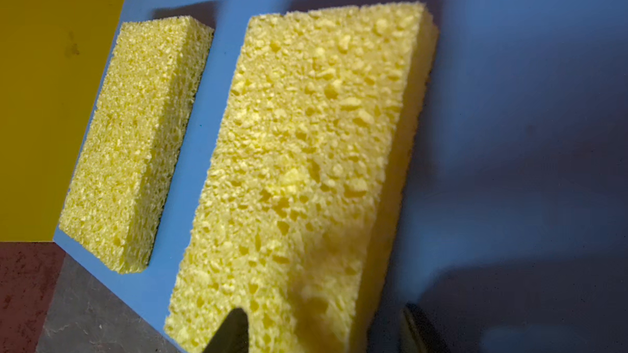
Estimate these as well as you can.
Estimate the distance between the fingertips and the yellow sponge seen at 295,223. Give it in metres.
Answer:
approximately 0.028m
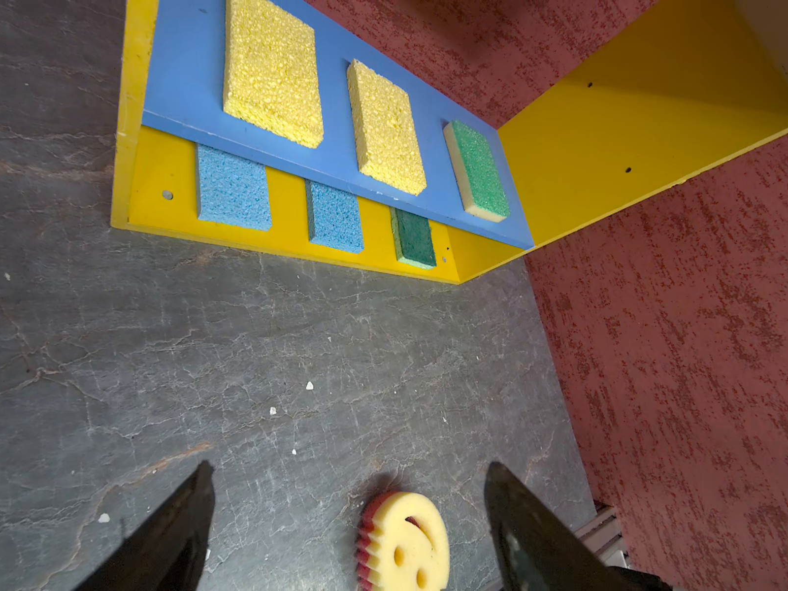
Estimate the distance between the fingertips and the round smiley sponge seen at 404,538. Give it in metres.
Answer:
approximately 0.300m
